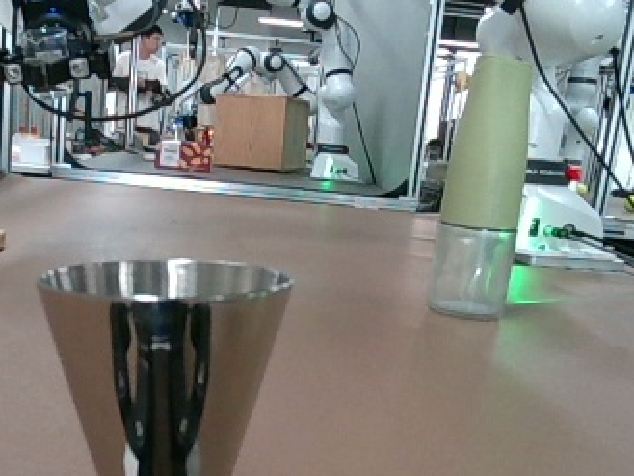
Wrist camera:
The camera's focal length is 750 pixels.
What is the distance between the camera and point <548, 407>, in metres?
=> Somewhere near 0.47 metres.
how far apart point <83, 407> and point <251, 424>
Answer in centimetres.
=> My estimate is 26 centimetres.
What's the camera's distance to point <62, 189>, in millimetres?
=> The depth is 1571 millimetres.
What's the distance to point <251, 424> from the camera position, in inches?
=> 15 inches, roughly.
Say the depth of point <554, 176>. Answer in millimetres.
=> It's about 1166 millimetres away.
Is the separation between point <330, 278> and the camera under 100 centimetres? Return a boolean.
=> True
